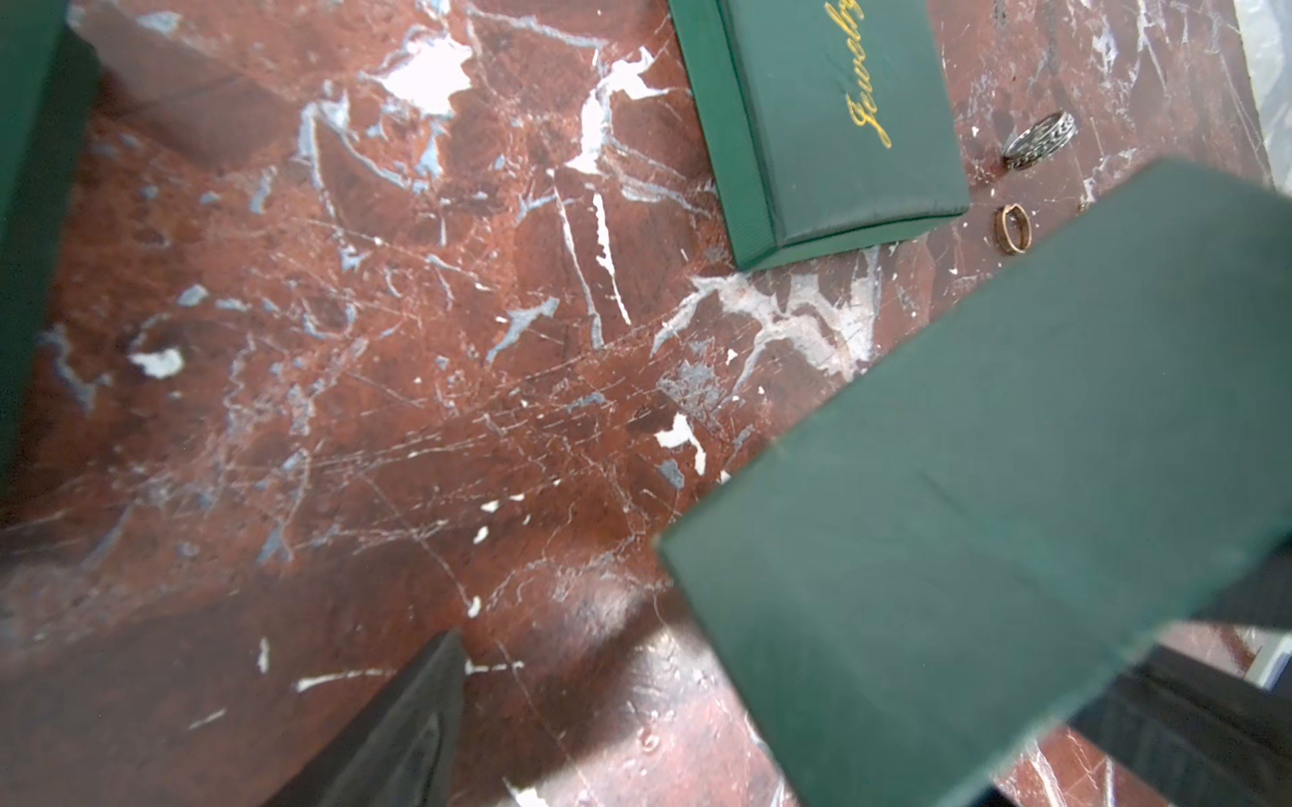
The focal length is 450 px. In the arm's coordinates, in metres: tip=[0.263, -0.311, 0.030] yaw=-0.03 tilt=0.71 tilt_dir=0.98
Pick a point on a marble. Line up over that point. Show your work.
Marble: pixel (419, 350)
Where the gripper would land: (610, 626)
Gap right in the picture ≈ -0.046 m
Gap up in the picture ≈ 0.062 m
Picture right, in the arm's axes = (cos(yaw), sin(yaw)) = (cos(-0.03), sin(-0.03)) = (1.000, -0.030)
Picture up, in the arm's axes = (-sin(yaw), cos(yaw)) = (0.030, 1.000)
Move = gap right * picture right + gap up * picture up = -0.046 * (1.000, -0.030) + 0.062 * (0.030, 1.000) = (-0.044, 0.063) m
Target = tip + move = (0.263, -0.311) + (-0.044, 0.063) = (0.219, -0.248) m
Distance to move = sqrt((-0.044)^2 + 0.063^2) = 0.077 m
Lined up already (within 0.02 m)? 0.077 >= 0.02, so no
